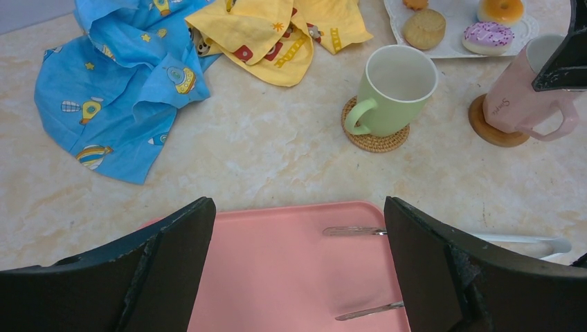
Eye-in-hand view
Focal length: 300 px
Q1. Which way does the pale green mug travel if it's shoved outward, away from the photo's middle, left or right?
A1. right

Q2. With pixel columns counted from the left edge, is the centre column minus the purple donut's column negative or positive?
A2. negative

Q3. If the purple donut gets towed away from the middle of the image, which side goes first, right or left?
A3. right

